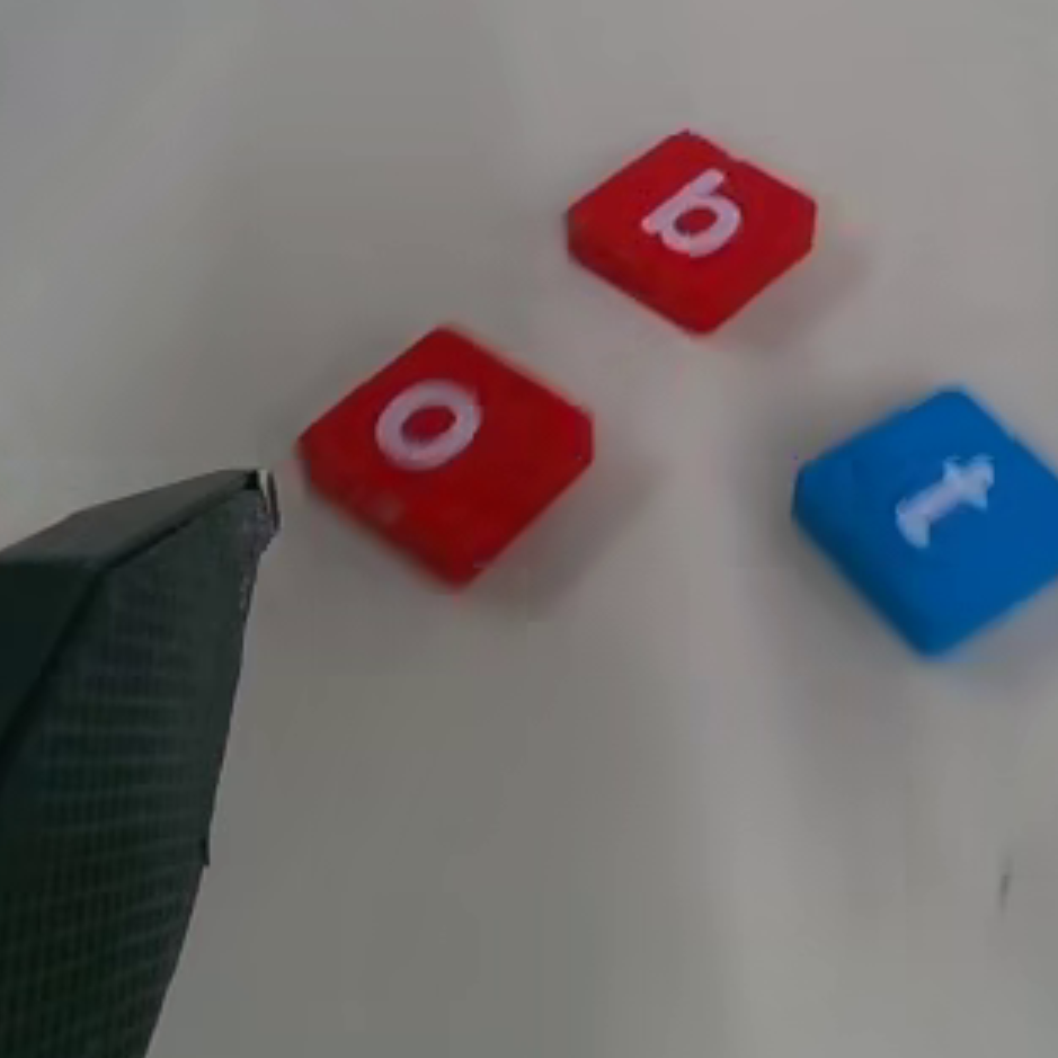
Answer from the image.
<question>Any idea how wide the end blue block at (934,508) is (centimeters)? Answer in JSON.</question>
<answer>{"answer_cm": 3.3}</answer>
